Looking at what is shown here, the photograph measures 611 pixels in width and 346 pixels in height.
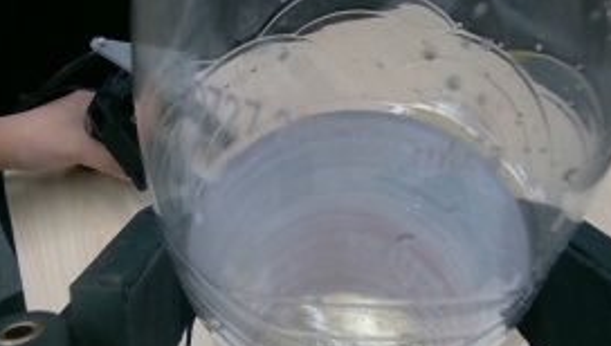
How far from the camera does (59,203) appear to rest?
47.6cm

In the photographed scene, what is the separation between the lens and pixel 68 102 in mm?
441

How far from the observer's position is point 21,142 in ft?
1.381

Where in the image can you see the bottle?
(360, 196)

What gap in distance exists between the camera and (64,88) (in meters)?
0.460

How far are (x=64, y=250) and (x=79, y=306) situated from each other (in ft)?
1.367

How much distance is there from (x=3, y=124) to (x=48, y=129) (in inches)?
1.46

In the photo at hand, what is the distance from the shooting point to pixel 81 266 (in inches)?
16.76

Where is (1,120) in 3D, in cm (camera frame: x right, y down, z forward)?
(-26.5, -4.6, 42.5)

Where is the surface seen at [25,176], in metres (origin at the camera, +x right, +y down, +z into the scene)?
(-0.287, 0.004, 0.499)

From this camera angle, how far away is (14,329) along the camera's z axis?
0.064 m

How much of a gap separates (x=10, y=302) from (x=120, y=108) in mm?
252

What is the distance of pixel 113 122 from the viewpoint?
41.4 centimetres

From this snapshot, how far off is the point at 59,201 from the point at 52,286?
0.323 feet

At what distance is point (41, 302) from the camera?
0.401 meters

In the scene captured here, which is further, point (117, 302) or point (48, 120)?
point (48, 120)
